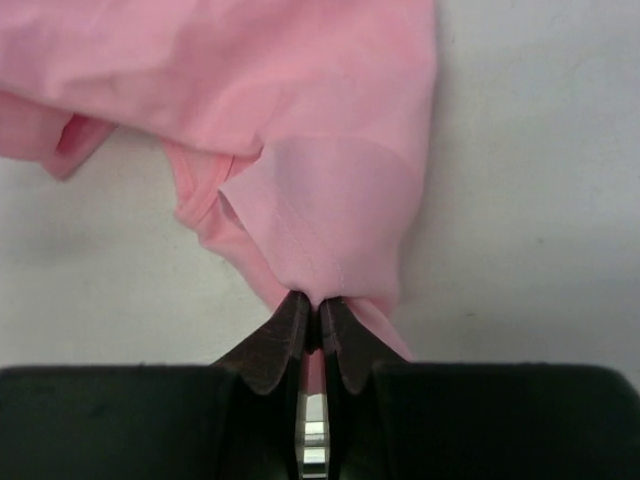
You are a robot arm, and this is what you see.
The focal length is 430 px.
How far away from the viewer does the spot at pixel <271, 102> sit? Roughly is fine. 25 centimeters
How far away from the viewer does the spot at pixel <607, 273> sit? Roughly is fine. 24 centimeters
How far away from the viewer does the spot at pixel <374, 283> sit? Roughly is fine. 15 centimeters
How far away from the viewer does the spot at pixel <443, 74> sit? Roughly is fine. 26 centimeters
